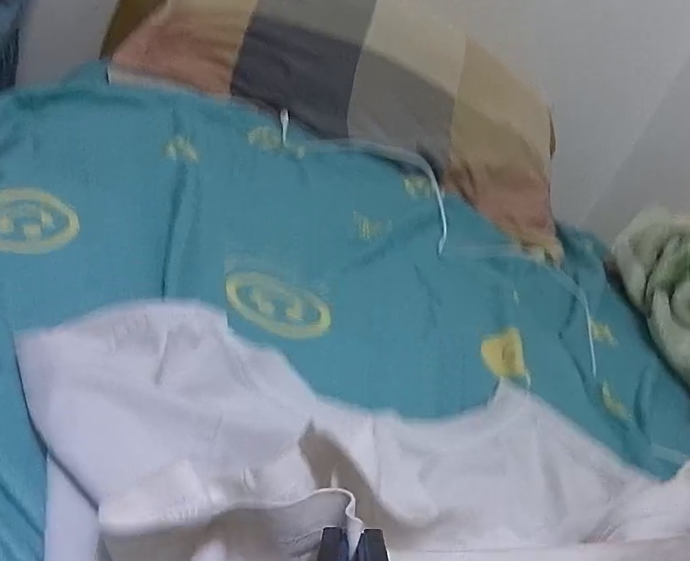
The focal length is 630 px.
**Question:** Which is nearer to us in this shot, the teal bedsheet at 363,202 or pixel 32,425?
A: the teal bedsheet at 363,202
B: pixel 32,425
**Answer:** B: pixel 32,425

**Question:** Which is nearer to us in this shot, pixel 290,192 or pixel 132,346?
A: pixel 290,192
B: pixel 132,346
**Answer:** B: pixel 132,346

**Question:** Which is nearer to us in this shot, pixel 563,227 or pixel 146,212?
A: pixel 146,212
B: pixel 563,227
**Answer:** A: pixel 146,212

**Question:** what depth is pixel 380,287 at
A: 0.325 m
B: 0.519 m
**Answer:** B: 0.519 m

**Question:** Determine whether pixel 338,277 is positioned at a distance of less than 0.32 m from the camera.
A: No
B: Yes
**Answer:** A: No

